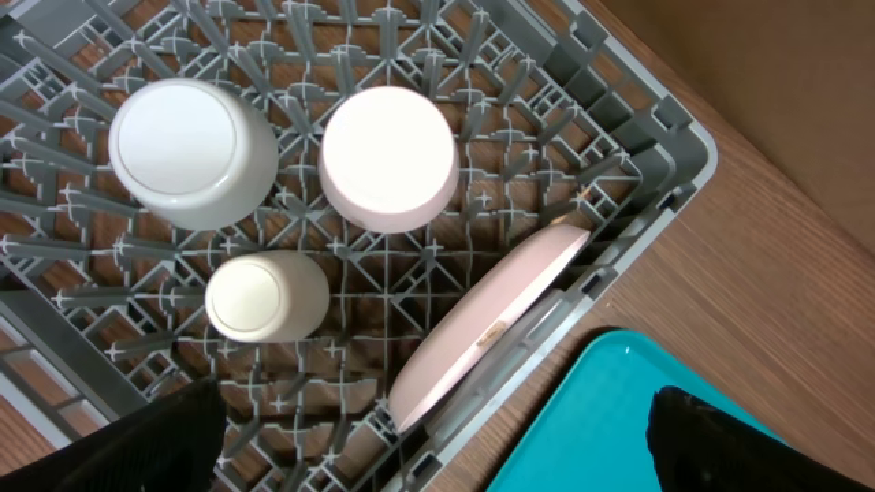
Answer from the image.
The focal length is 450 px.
Is the white cup at 193,141 still farther away than 54 centimetres along the line the tool tip is pointing? Return a boolean.
false
In which lateral direction, left or right, does the white cup at 193,141 sit relative to the gripper?
left
